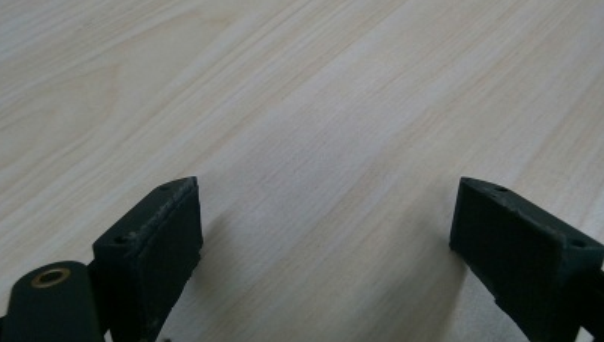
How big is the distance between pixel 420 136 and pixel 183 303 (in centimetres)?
10.2

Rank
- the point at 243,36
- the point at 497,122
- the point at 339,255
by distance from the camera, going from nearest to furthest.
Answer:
the point at 339,255 → the point at 497,122 → the point at 243,36

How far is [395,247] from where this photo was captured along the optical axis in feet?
0.351

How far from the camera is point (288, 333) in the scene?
97 mm

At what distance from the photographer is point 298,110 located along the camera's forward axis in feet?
0.428

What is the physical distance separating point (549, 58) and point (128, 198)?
0.179 metres

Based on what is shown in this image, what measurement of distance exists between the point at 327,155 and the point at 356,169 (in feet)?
0.038

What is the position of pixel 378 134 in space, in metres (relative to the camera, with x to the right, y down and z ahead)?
(0.029, -0.014, 0.125)

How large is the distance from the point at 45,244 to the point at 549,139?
0.605 feet

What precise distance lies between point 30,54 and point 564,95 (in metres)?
0.230

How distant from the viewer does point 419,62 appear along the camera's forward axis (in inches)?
5.52

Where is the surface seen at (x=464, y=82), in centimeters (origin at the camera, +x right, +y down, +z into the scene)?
(6.7, -3.7, 13.5)

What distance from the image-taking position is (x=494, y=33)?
147mm

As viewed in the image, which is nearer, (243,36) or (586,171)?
(586,171)

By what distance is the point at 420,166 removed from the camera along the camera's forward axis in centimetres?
11.9

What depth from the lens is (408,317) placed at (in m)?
0.098

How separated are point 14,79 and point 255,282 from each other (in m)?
0.139

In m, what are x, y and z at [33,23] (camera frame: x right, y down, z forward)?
(-0.129, -0.071, 0.155)

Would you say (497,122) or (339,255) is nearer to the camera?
(339,255)

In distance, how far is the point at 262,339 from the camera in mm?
96

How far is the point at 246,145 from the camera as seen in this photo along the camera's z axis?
0.124 metres

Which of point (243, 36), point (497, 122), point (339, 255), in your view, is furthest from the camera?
point (243, 36)
